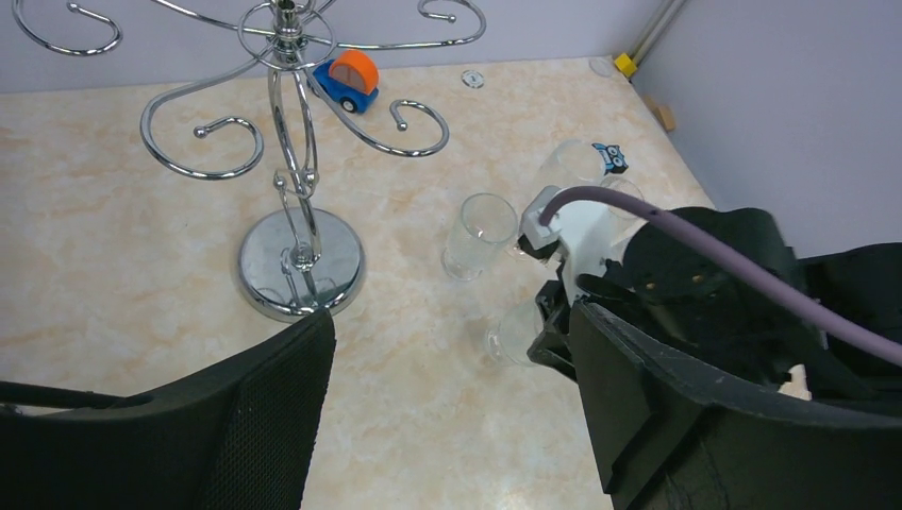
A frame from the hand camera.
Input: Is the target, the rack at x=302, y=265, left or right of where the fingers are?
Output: left
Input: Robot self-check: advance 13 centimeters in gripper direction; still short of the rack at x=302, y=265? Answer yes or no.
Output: yes
